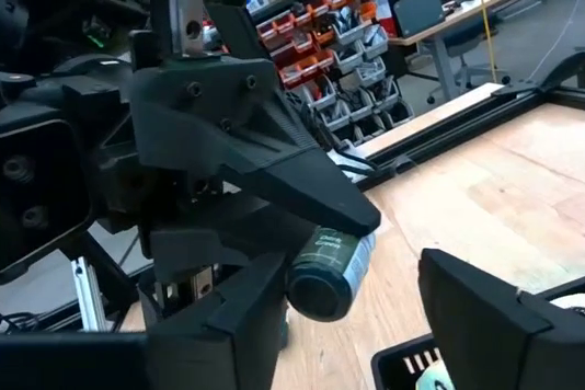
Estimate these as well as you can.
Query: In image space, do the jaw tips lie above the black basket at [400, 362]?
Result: Yes.
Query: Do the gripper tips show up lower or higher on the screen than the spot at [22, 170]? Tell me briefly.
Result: The gripper tips are lower in the picture.
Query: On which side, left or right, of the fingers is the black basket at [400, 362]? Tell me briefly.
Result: Right.
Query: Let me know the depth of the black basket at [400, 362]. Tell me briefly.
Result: 0.222 m or so.
